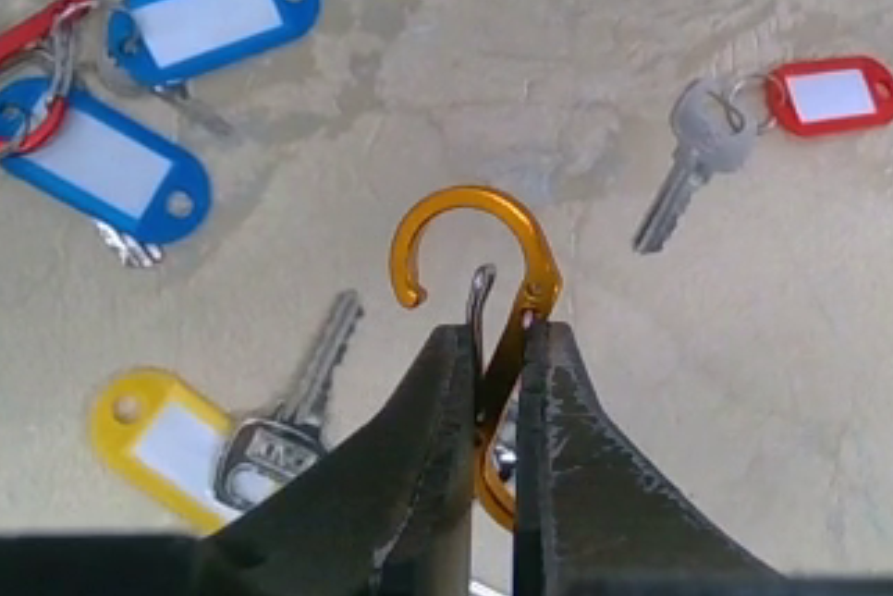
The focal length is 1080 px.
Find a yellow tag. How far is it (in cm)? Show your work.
Location: (159, 433)
Edges: (143, 488), (209, 399)
Apparent span = √((209 − 143)² + (488 − 399)²) = 111 px
Real span ≈ 2.2 cm
Distance from the camera = focal length × real span ÷ apparent span = 1080 × 2.2 ÷ 111 = 21.4 cm
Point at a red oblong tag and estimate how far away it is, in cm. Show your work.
Location: (838, 95)
Edges: (829, 59), (836, 130)
Apparent span = √((836 − 829)² + (130 − 59)²) = 71 px
Real span ≈ 2.1 cm
Distance from the camera = focal length × real span ÷ apparent span = 1080 × 2.1 ÷ 71 = 31.9 cm
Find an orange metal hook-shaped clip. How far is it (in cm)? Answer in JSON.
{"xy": [536, 295], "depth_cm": 14.3}
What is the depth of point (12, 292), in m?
0.222
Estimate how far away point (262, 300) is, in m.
0.243
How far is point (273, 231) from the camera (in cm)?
24.6
